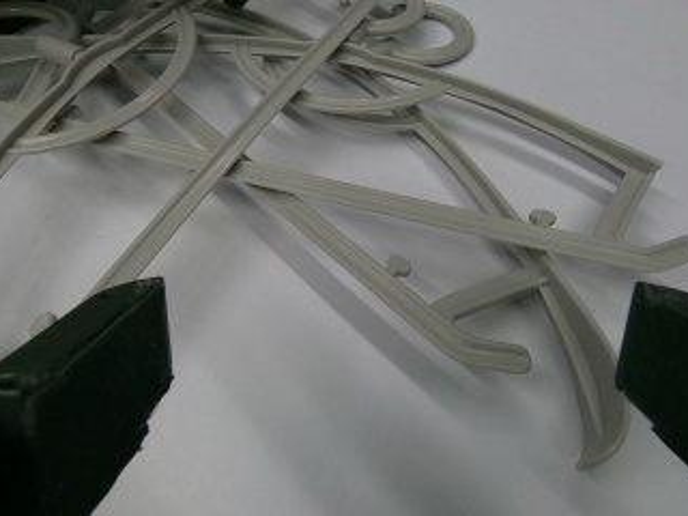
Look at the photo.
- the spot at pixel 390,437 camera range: 17.2cm
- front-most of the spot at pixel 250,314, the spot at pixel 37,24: The spot at pixel 250,314
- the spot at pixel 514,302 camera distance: 19.7cm
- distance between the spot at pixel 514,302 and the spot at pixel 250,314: 11.3cm
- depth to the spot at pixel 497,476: 16.3cm
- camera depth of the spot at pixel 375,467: 16.7cm
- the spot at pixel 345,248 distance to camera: 20.5cm
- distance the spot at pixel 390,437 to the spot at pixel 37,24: 34.2cm
